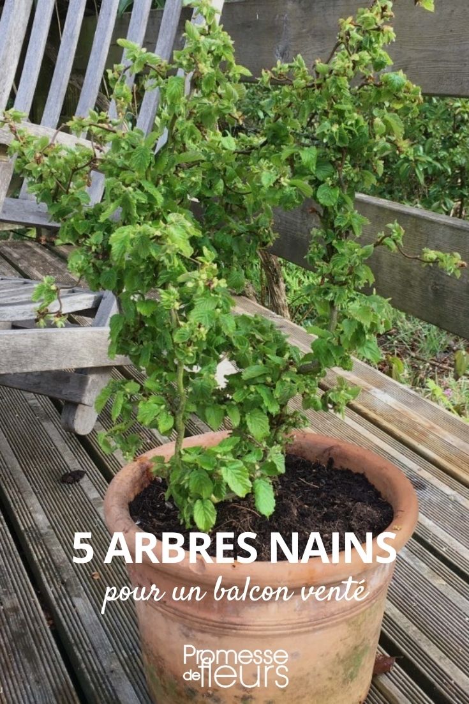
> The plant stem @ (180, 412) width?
~1.0 cm
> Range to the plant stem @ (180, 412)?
~148.8 cm
